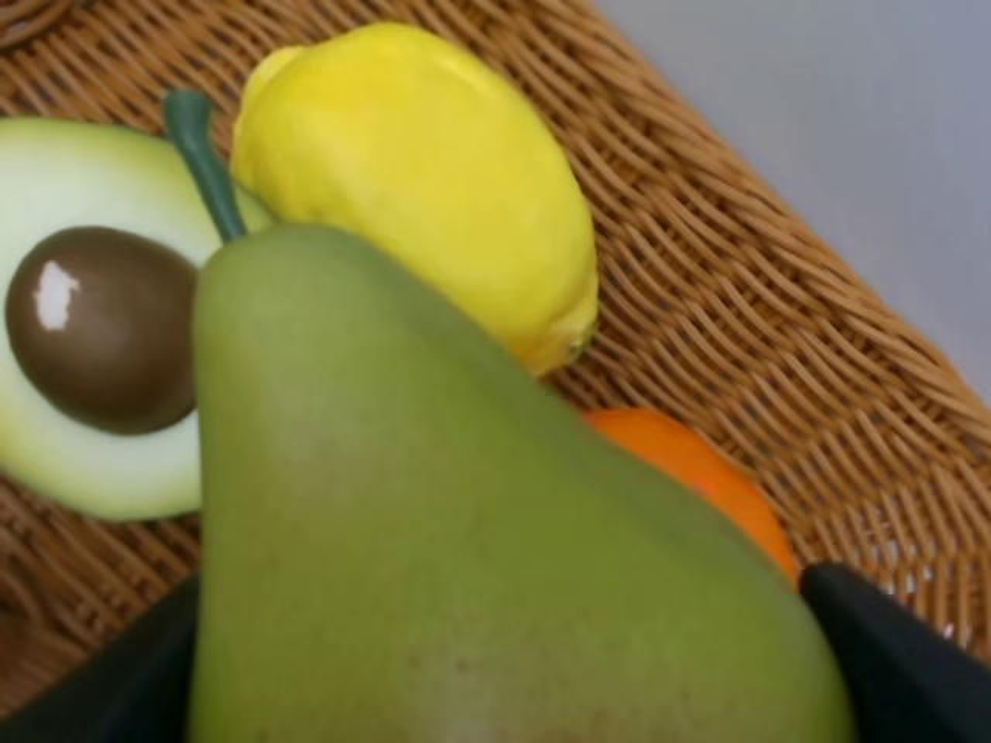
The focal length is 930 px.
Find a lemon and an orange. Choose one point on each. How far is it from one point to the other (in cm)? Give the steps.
Lemon: pixel (380, 132), depth ≈ 17.1 cm
Orange: pixel (655, 437), depth ≈ 18.8 cm
Difference in the image plane ≈ 7.8 cm
Depth difference = 18.8 - 17.1 = 1.7 cm
Distance = √(difference in the image plane² + depth difference²) = √(7.8² + 1.7²) = 8.0 cm
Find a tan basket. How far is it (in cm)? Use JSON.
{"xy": [740, 332], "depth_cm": 22.4}
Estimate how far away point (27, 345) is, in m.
0.152
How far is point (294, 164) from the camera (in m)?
0.172
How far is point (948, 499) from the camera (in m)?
0.226
